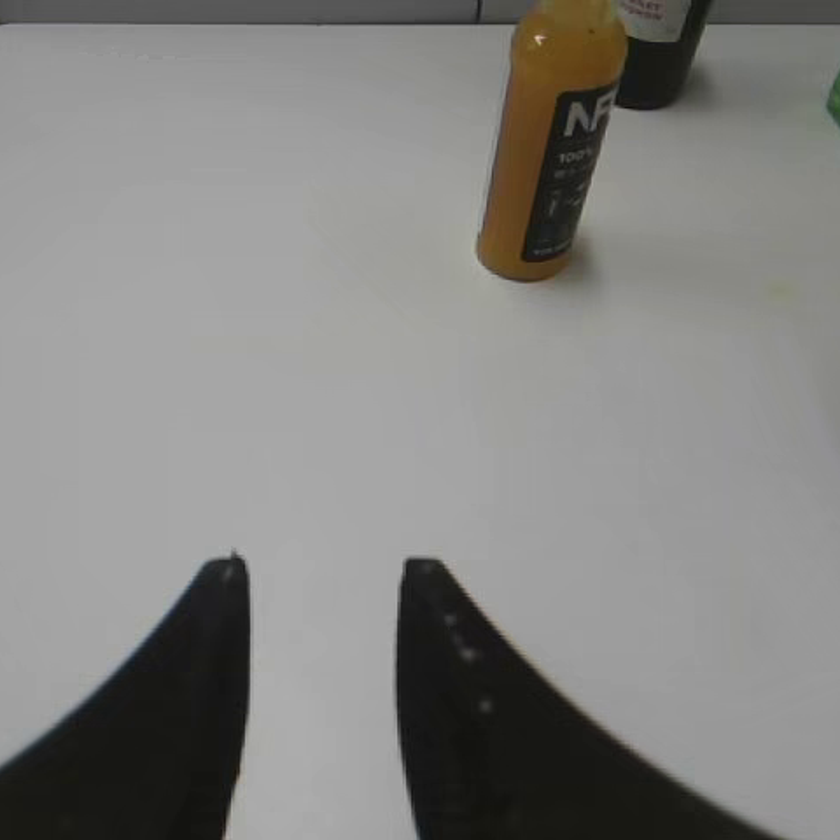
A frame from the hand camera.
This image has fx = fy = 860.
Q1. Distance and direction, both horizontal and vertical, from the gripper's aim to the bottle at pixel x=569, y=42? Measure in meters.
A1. 0.097 meters right; 0.083 meters up

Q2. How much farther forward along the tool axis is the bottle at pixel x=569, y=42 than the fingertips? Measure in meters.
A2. 0.259 meters

